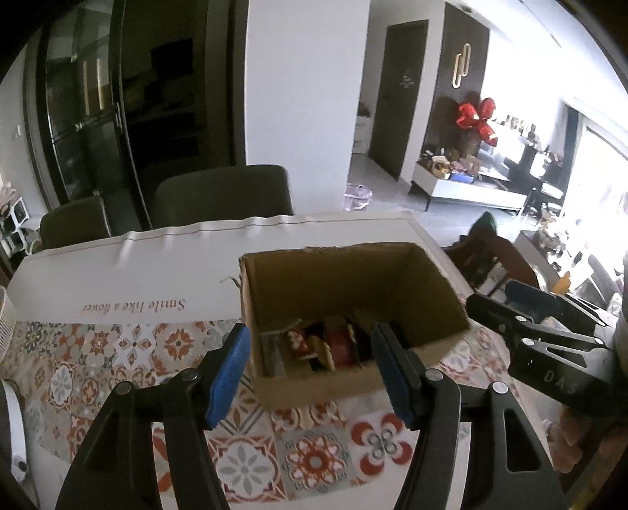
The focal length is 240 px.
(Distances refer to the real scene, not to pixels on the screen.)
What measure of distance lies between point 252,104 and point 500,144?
9.670ft

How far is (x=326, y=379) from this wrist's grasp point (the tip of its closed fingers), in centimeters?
7.9

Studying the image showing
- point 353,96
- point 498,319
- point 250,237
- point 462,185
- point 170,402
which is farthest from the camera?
point 462,185

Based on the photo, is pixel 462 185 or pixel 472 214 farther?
pixel 472 214

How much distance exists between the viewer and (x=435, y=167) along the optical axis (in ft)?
6.23

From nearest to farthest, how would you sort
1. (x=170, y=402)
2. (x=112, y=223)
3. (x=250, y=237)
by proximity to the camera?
(x=170, y=402) → (x=250, y=237) → (x=112, y=223)

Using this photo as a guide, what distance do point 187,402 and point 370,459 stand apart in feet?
0.92

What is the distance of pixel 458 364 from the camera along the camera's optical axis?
12.93 inches

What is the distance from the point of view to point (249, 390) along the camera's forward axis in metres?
0.29

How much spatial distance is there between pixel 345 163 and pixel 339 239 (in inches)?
37.19

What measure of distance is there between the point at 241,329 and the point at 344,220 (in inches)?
20.27

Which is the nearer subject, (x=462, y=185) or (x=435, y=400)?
(x=435, y=400)

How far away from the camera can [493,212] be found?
96.26 inches

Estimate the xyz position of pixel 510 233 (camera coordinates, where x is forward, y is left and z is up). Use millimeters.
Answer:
(2150, -2392, 407)

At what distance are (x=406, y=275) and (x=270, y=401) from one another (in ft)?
0.81

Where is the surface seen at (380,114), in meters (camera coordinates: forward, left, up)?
(2.677, -0.929, 2.049)

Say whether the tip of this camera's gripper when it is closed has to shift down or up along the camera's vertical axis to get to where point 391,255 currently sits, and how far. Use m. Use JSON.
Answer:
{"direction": "up", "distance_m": 0.049}

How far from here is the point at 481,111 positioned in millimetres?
1679

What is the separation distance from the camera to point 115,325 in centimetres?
32.6

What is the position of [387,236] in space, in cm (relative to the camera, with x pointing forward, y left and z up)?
(56.6, -18.6, 7.5)

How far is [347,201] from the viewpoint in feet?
5.51

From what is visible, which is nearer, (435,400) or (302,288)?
(435,400)

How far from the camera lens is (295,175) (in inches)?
51.03

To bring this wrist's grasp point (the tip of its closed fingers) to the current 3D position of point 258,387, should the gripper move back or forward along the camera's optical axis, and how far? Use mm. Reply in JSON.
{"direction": "forward", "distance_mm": 47}

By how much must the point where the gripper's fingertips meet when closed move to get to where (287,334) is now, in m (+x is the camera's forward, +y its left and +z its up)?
(0.209, 0.035, -0.063)

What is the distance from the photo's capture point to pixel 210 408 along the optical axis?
0.07 m

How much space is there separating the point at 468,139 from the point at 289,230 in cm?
246.8
